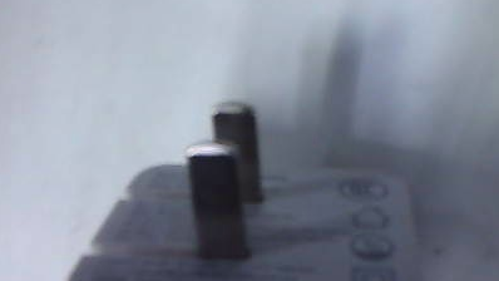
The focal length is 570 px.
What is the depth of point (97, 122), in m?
0.12
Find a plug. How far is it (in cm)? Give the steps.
Position in the image: (227, 272)
Edge pixels: (92, 243), (415, 243)
Size in the image = 415 − 92 = 323 px
Real size ≈ 4.3 cm
Distance = focal length × real size ÷ size in the image = 570 × 4.3 ÷ 323 = 7.6 cm
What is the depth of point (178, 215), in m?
0.08
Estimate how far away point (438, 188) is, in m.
0.10
